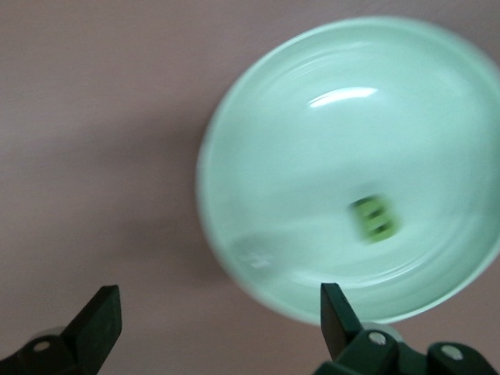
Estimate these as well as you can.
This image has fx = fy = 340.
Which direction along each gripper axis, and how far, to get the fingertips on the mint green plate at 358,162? right: 8.8 centimeters, up: 5.5 centimeters, forward: 6.7 centimeters
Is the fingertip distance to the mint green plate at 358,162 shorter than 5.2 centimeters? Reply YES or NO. NO
